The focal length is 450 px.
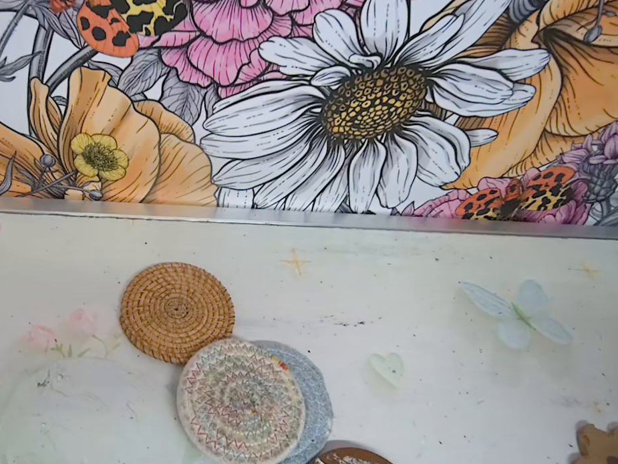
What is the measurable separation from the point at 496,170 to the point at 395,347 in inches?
10.71

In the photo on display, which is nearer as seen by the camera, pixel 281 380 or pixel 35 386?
pixel 35 386

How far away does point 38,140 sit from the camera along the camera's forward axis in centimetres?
42.4

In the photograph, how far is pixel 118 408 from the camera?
32.8 centimetres

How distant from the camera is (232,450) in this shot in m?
0.325

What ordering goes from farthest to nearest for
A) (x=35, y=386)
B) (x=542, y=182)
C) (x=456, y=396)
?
(x=542, y=182) → (x=456, y=396) → (x=35, y=386)

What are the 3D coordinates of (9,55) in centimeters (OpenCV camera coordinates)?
(-26.4, -14.7, 36.4)

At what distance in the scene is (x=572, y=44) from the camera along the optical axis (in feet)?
1.723

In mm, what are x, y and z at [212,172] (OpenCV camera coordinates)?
(-114, -62, 509)

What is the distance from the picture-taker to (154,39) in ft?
1.294

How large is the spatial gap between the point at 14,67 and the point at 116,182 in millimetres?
149

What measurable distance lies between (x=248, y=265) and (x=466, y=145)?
0.941 feet

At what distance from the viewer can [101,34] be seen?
0.378 m

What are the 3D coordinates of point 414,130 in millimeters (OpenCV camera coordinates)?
(105, -101, 544)

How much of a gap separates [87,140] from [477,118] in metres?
0.418

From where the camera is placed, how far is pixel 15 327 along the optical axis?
34.0 cm

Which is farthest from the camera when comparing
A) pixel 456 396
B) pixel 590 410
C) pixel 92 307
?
pixel 590 410

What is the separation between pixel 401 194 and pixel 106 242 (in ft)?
1.206

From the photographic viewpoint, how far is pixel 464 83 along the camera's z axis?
51.9 cm

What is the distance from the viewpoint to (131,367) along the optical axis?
0.356m

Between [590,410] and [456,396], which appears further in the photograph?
[590,410]

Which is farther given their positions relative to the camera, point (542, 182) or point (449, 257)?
point (542, 182)
